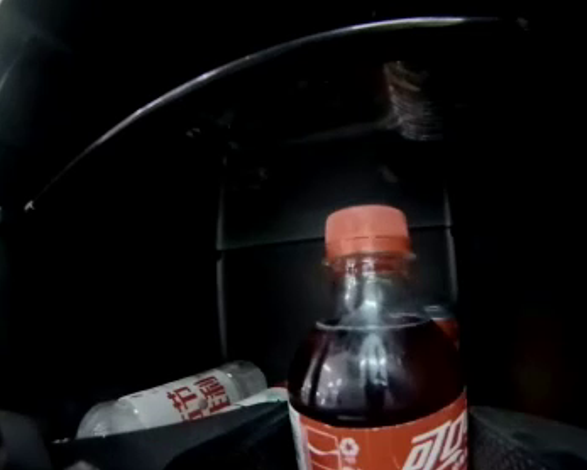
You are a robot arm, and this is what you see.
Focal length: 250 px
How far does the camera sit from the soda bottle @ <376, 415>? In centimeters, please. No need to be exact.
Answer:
The camera is 5 cm from the soda bottle @ <376, 415>.
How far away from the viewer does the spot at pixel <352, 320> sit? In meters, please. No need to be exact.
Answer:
Close to 0.07 m.
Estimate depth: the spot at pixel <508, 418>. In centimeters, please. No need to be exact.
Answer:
Close to 4 cm.
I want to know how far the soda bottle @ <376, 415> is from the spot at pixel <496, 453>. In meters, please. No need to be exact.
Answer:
I get 0.04 m.
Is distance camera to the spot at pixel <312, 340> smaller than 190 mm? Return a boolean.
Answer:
True
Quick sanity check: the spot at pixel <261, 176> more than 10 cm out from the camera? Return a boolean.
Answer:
True
